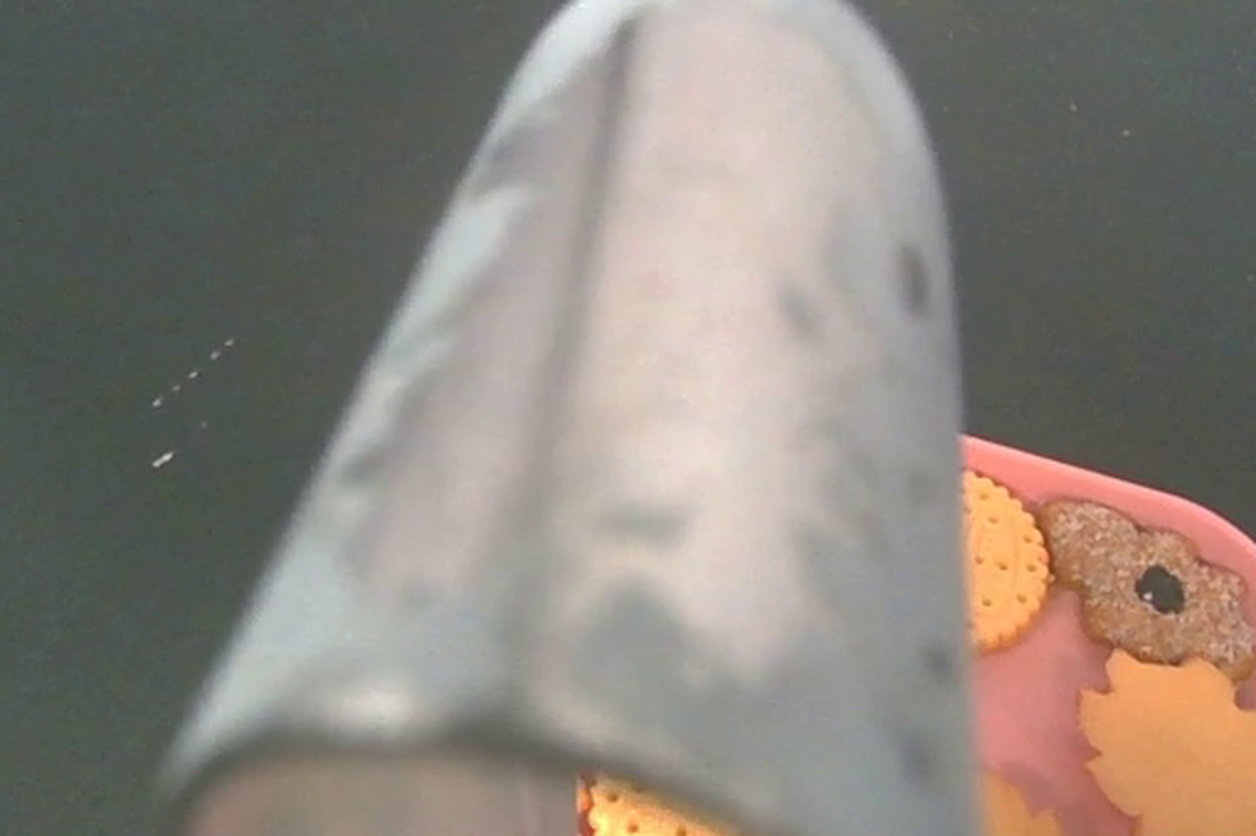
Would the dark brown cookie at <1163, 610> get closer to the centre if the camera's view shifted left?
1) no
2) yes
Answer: 1)
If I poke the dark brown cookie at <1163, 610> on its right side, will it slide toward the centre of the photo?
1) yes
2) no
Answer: 1)
